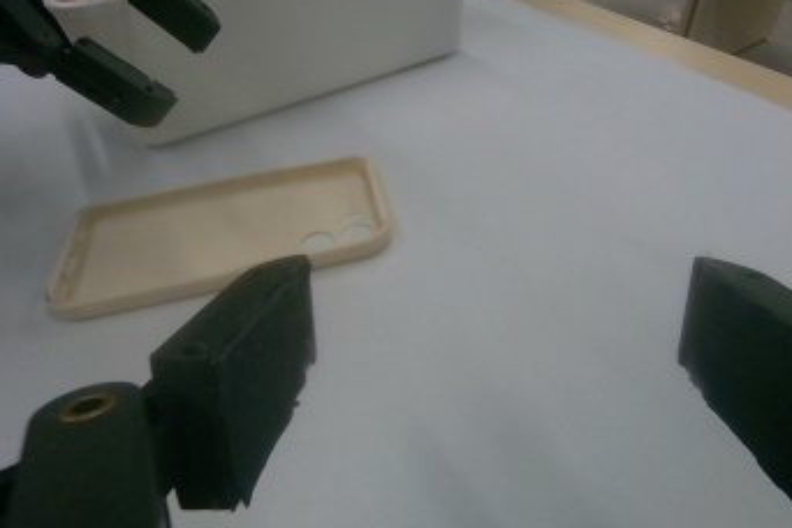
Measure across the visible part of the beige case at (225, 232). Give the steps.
Actual size ≈ 17.1 cm
Opposite edges: (56, 269), (382, 199)
Apparent size = √((382 − 56)² + (269 − 199)²) = 333 px
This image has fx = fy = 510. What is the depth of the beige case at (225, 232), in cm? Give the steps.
Depth = focal length × actual size / apparent size = 510 × 17.1 / 333 = 26.2 cm
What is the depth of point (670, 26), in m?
2.092
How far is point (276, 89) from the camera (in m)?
0.355
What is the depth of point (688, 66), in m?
0.451
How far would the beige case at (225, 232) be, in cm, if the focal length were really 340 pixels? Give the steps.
Depth = focal length × actual size / apparent size = 340 × 17.1 / 333 = 17.5 cm
